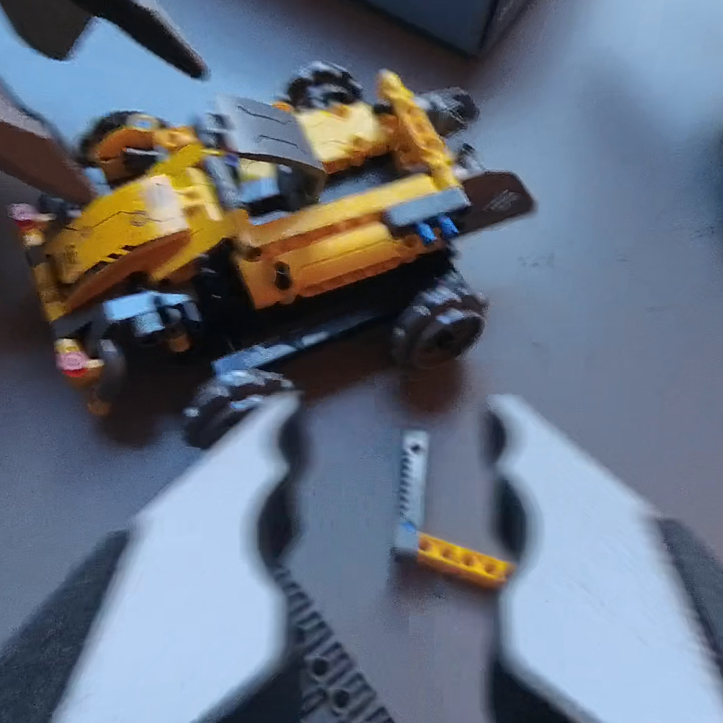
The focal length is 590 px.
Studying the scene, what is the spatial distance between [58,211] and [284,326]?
0.09 meters

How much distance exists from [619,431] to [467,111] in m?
0.14

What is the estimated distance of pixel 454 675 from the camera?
18.4 centimetres

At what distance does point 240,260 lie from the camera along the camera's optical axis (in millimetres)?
205

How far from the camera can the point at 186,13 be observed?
1.093 ft

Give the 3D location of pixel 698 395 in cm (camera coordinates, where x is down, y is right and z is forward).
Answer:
(1.6, 14.3, 24.2)

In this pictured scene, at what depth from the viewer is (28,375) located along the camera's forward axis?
0.759 ft

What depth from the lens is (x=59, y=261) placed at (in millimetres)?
211

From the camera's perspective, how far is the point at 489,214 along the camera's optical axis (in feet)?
0.78

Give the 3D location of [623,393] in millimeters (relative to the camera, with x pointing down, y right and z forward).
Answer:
(15, 110, 241)

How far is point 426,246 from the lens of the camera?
217mm

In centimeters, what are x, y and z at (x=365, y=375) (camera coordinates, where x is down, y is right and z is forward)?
(0.8, 0.3, 23.9)

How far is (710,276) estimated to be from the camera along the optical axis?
273mm

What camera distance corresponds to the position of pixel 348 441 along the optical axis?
22.4cm
